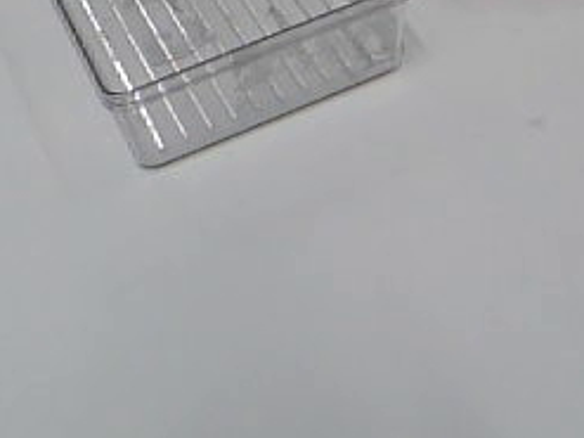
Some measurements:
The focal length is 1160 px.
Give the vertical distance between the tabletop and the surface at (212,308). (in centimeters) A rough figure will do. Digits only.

0

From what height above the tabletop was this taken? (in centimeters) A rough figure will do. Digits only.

36

